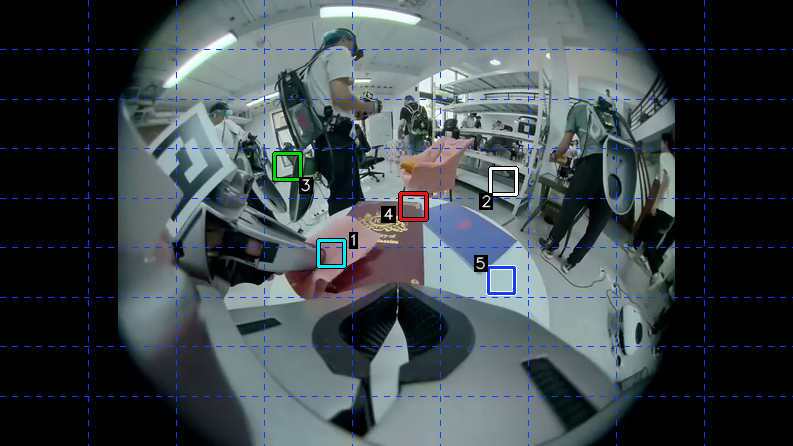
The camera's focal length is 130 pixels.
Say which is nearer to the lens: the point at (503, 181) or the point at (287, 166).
the point at (503, 181)

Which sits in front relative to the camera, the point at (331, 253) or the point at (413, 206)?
the point at (331, 253)

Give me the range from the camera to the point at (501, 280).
about 169 millimeters

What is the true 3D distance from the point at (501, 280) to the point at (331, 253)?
about 253 millimeters

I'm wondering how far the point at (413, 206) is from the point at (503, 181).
about 2480 millimeters

